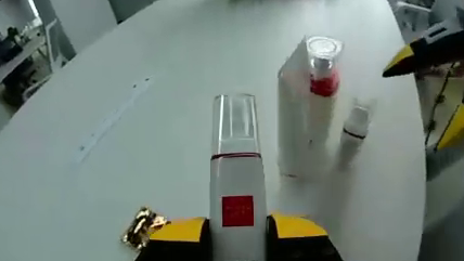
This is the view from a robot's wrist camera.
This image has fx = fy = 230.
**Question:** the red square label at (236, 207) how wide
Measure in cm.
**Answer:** Somewhere near 1.4 cm.

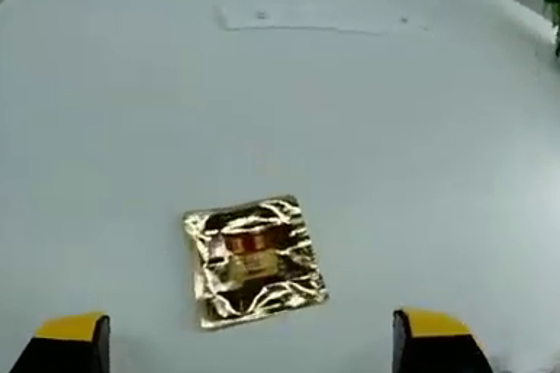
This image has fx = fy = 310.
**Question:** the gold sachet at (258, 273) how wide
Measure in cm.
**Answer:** Somewhere near 6.2 cm.

